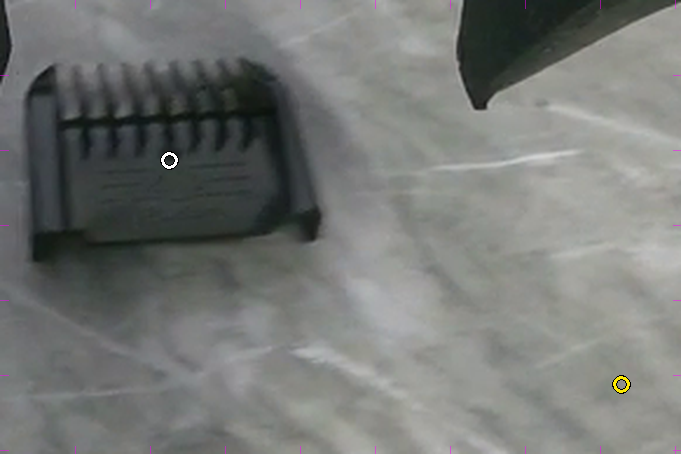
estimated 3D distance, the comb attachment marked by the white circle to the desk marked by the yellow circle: 8.4 centimetres
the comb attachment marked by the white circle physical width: 4.9 centimetres
